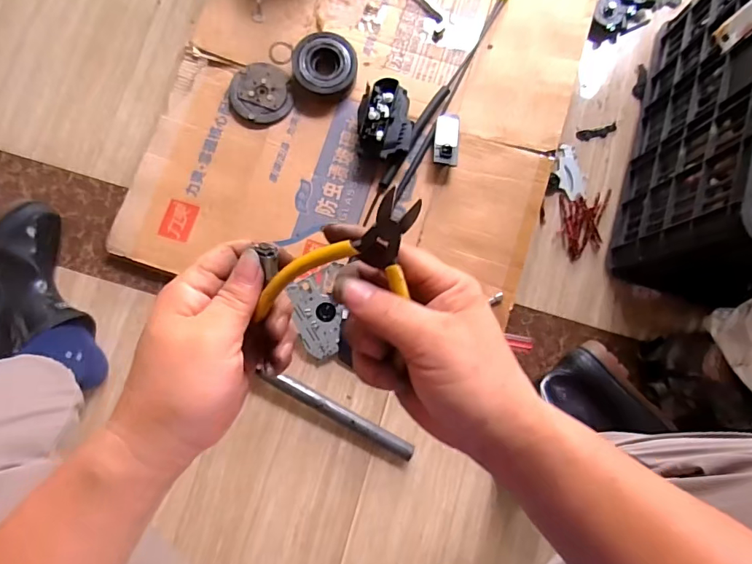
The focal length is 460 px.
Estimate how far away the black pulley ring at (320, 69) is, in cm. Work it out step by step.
Edges: (324, 31), (324, 97)
True span ≈ 11.0 cm
Span in the image = 97 - 31 = 66 px
Depth = focal length * true span / span in the image = 460 * 11.0 / 66 = 76.7 cm
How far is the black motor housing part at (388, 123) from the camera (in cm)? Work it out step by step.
Edges: (385, 77), (385, 159)
True span ≈ 13.1 cm
Span in the image = 159 - 77 = 82 px
Depth = focal length * true span / span in the image = 460 * 13.1 / 82 = 73.5 cm
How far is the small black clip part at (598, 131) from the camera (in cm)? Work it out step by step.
Edges: (575, 137), (617, 127)
True span ≈ 7.4 cm
Span in the image = sqrt((617 - 575)^2 + (137 - 127)^2) = 43 px
Depth = focal length * true span / span in the image = 460 * 7.4 / 43 = 79.2 cm
